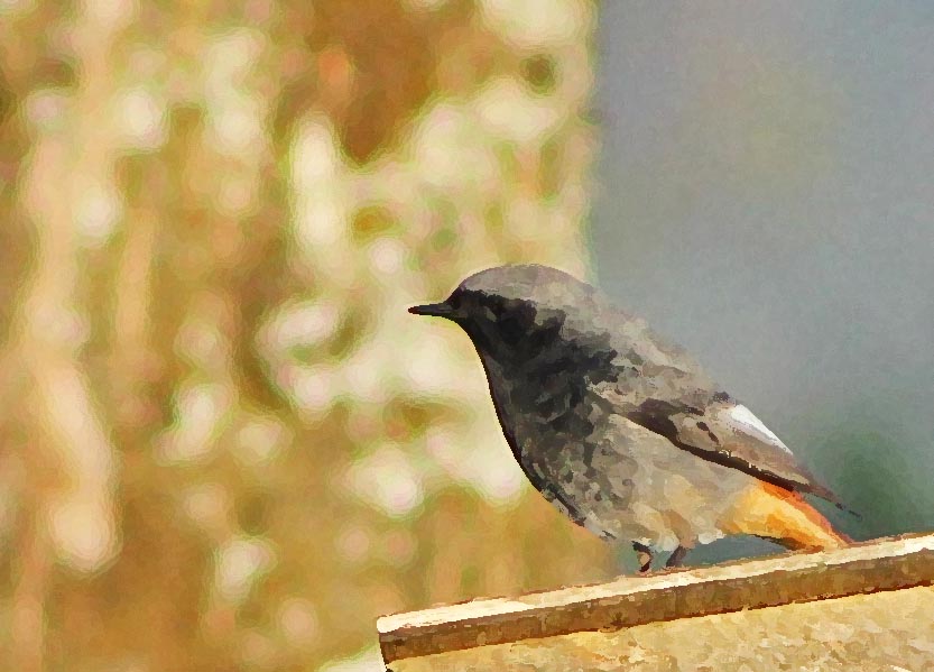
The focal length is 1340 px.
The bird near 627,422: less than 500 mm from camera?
yes
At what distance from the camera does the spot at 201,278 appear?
Around 44.7 cm.
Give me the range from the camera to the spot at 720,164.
That's 43.1 cm.
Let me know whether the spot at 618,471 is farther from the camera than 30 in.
no
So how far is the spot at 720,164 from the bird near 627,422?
~10.8 cm
